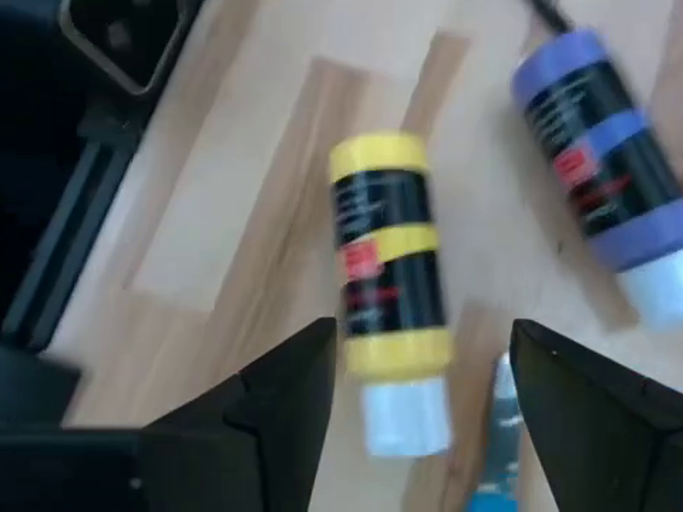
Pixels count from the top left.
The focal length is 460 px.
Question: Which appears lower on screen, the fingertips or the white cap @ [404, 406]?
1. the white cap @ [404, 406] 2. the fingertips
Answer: 1

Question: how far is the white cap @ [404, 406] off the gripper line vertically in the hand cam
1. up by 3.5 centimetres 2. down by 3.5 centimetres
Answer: 2

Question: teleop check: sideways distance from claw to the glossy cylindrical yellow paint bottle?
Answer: left by 0.6 centimetres

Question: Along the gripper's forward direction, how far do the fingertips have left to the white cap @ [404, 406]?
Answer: 1.9 centimetres

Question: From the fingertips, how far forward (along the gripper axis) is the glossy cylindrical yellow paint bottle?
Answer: 2.6 centimetres

